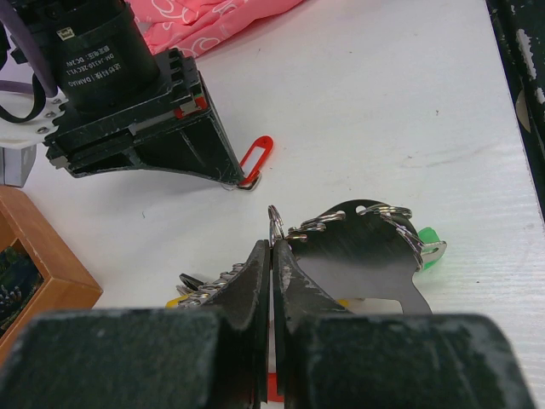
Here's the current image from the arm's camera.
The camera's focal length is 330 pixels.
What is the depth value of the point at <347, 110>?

10.5in

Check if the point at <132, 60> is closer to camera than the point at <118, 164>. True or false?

True

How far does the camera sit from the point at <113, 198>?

13.7in

